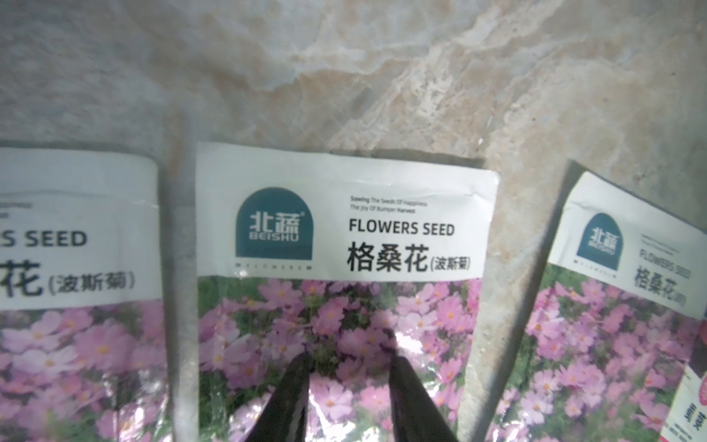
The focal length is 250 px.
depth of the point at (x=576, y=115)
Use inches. around 4.4 inches
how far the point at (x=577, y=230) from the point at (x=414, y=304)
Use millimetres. around 86 millimetres
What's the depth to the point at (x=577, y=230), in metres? around 0.116 metres
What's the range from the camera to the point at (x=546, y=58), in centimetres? around 10.4 centimetres
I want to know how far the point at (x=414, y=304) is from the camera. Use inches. around 4.1 inches
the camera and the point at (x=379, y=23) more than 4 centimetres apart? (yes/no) yes
